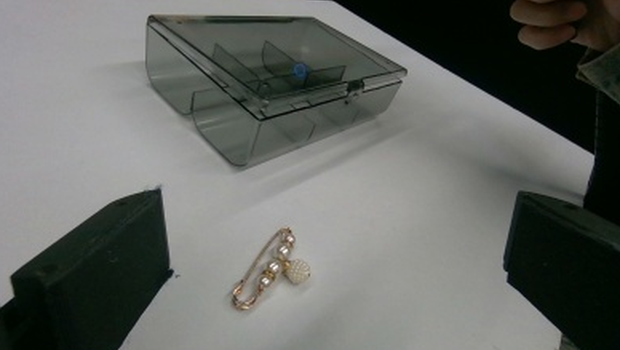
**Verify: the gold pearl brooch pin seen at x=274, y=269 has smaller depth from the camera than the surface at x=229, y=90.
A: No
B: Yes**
B: Yes

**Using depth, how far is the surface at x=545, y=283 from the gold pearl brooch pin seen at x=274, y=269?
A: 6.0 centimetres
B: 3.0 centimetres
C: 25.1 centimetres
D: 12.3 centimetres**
D: 12.3 centimetres

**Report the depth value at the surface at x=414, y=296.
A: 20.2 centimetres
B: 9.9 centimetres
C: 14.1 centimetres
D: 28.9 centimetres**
A: 20.2 centimetres

